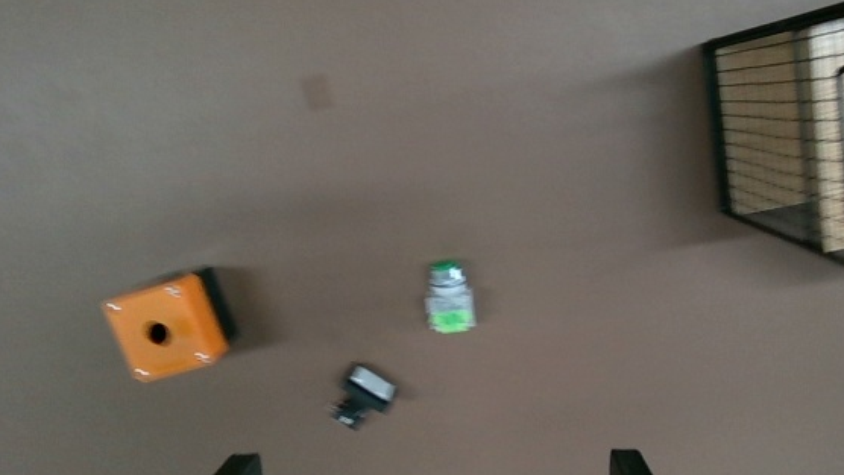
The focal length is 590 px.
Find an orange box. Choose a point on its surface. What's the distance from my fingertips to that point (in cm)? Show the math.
Where the fingertips would meet: at (439, 465), depth ≈ 16.4 cm
Orange box: at (173, 327), depth ≈ 50.8 cm
Forward = object depth - fingertip depth = 50.8 - 16.4 = 34.4 cm
Right of the fingertips ≈ -25.3 cm
Down from the fingertips ≈ 1.0 cm
Distance = √(forward² + right² + down²) = √(34.4² + (-25.3)² + 1.0²) = 42.7 cm
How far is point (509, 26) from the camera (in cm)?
51.2
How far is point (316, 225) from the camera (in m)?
0.552
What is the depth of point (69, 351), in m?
0.580
